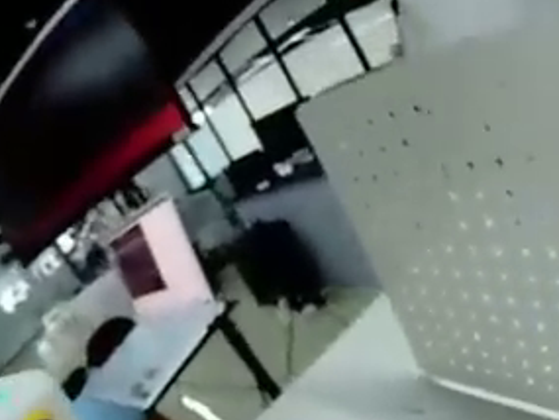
(1) Which of pixel [275, 419] or pixel [6, 340] is the shorter distance from the camera? Tell me briefly.
Solution: Pixel [275, 419], it seems.
(2) Which of pixel [179, 324] or pixel [401, 108] is the shorter distance from the camera? Tell me briefly.
Solution: Pixel [401, 108], it seems.
(3) Which of pixel [79, 267] or pixel [405, 326] is the shorter distance from the camera? Tell me briefly.
Solution: Pixel [405, 326], it seems.
